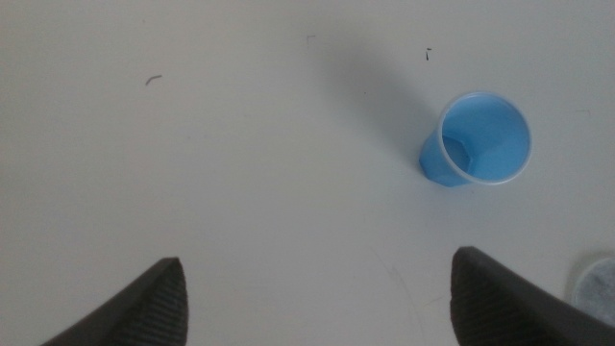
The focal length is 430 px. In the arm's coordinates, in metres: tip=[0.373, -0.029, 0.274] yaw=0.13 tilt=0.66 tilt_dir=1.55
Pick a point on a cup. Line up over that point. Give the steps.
Cup: at (478, 141)
Going straight down, the gripper lands at: (286, 291)
Gap right in the image: about 0.165 m
Gap up in the image: about 0.116 m
Image right, in the arm's axes = (cos(yaw), sin(yaw)) = (cos(0.13), sin(0.13)) = (0.992, 0.130)
Image up, in the arm's axes = (-sin(yaw), cos(yaw)) = (-0.130, 0.992)
Move = gap right * image right + gap up * image up = 0.165 * (0.992, 0.130) + 0.116 * (-0.130, 0.992) = (0.149, 0.137) m
Target = tip + move = (0.373, -0.029) + (0.149, 0.137) = (0.522, 0.108) m
Length of the move = sqrt(0.149^2 + 0.137^2) = 0.202 m
Lined up already (within 0.02 m)? 0.202 >= 0.02, so no
